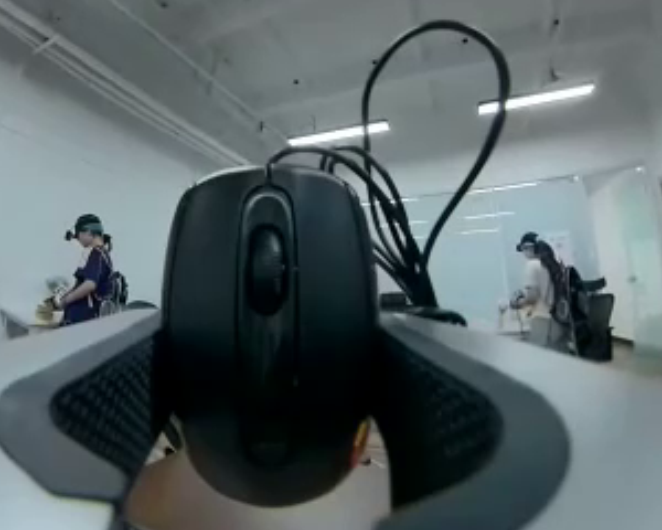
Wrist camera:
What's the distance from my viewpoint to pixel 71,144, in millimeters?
2335 millimeters from the camera.

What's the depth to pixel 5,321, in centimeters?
Its depth is about 194 centimeters.

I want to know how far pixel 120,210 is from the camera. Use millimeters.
2931 millimeters, roughly.

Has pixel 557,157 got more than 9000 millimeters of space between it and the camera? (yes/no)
No.

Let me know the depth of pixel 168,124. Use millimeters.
Maybe 2898 millimeters.

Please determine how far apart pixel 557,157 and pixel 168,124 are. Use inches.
It comes to 179 inches.

